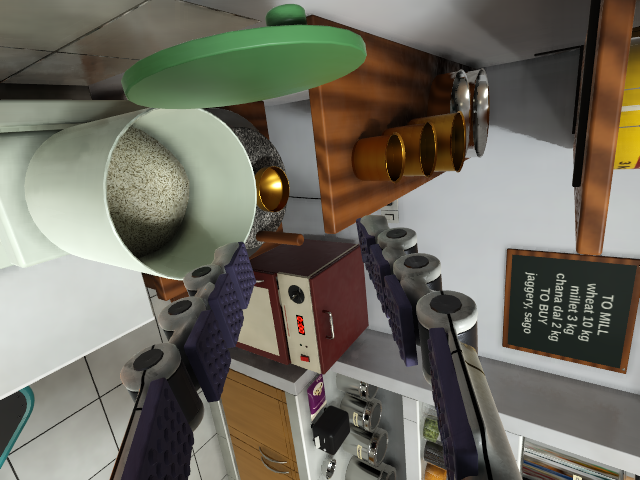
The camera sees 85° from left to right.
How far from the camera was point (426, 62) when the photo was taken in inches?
31.76

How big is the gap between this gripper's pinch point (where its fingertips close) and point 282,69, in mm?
202

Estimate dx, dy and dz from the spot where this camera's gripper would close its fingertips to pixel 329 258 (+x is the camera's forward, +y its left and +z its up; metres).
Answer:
(1.382, -0.048, -0.068)

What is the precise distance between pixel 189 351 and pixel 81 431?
1.915 metres

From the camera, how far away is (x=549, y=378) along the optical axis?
1391 mm

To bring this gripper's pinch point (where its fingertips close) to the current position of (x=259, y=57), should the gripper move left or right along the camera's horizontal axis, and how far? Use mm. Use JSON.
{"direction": "left", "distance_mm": 34}

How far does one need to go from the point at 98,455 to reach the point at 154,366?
201.4 centimetres

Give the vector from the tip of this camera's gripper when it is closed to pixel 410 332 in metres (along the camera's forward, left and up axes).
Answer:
(-0.051, -0.032, -0.013)

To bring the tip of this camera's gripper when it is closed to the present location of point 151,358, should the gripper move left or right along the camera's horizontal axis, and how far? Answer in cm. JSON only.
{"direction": "left", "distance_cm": 3.8}

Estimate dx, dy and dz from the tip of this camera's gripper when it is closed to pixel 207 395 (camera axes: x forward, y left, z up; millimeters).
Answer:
(-44, 27, -34)

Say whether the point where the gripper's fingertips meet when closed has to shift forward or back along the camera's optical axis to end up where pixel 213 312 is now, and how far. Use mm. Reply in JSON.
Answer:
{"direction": "back", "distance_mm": 28}

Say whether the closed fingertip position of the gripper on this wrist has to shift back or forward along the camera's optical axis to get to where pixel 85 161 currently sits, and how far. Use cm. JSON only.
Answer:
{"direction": "forward", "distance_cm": 20.3}

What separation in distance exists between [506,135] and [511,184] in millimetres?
177

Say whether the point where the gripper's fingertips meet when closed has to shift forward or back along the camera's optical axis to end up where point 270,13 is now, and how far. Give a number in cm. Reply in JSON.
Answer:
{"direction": "forward", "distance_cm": 11.5}

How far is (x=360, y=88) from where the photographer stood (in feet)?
1.855

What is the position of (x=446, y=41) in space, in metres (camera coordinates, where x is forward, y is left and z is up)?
(0.727, -0.262, 0.411)

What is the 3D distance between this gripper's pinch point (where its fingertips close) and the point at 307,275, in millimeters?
1235

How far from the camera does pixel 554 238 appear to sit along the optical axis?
1267mm

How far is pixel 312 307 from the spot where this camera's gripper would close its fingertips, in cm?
126.6

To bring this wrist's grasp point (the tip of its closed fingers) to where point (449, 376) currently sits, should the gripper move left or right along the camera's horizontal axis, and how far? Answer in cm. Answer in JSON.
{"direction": "right", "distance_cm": 3.3}
